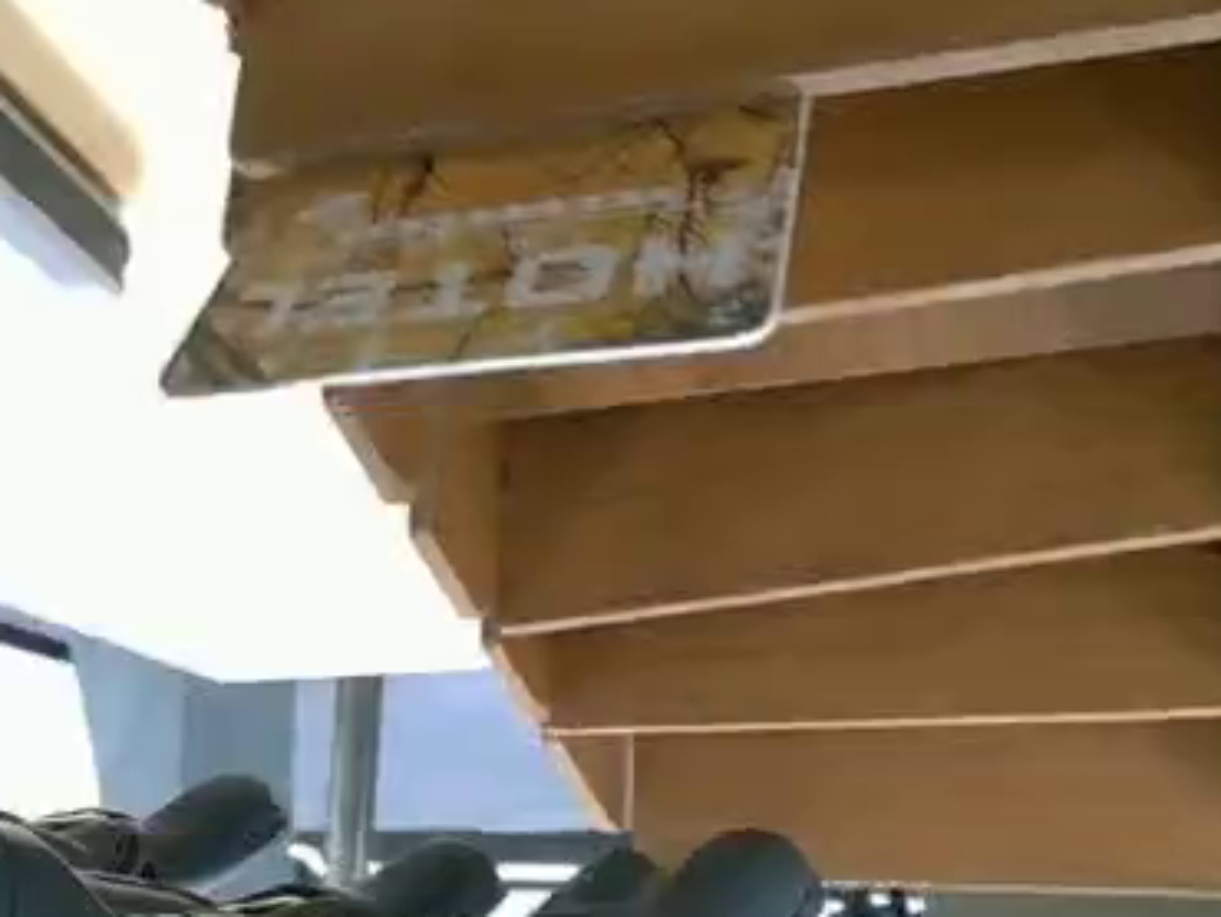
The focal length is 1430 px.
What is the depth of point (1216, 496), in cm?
16.3
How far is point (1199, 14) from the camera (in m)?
0.116
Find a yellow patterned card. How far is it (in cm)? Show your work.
Pixel: (513, 258)
Opposite edges: (224, 281), (794, 214)
Size in pixels = sqrt((794 - 224)^2 + (281 - 214)^2) = 574 px
True size ≈ 5.3 cm
Depth = focal length * true size / size in pixels = 1430 * 5.3 / 574 = 13.2 cm
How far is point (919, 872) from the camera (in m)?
0.223
